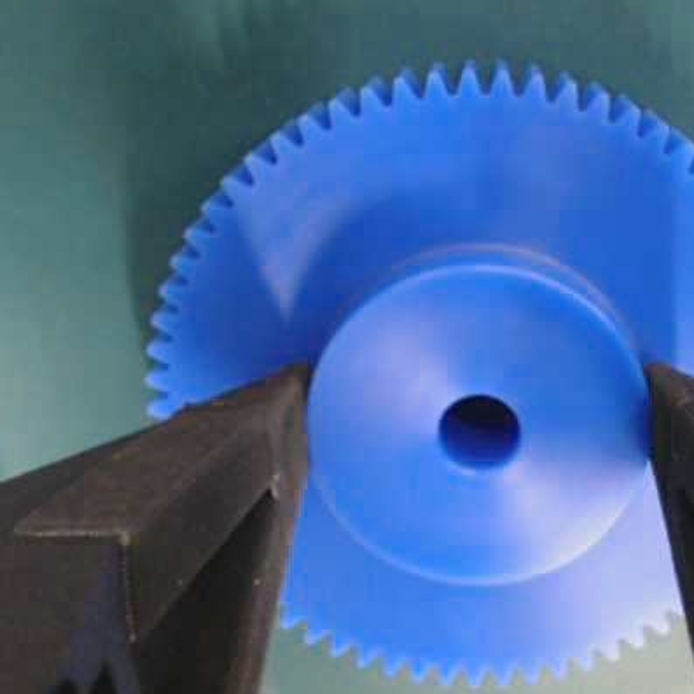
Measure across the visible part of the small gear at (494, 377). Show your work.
Physical span: about 9.7 cm
Edge pixels: (322, 103), (650, 626)
Span in pixels = sqrt((650 - 322)^2 + (626 - 103)^2) = 617 px
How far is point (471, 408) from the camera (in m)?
0.17
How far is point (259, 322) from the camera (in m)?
0.17
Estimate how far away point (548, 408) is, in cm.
15.9
